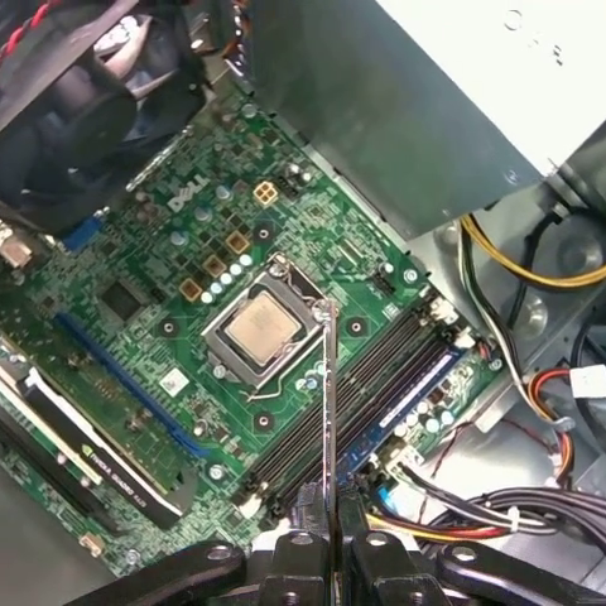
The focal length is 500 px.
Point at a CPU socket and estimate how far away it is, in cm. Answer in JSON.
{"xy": [268, 327], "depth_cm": 27.8}
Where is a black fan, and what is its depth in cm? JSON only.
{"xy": [91, 95], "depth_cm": 16.7}
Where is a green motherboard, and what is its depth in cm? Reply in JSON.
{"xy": [169, 316], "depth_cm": 28.1}
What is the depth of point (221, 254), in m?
0.282
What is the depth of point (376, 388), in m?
0.283
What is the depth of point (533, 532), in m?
0.234
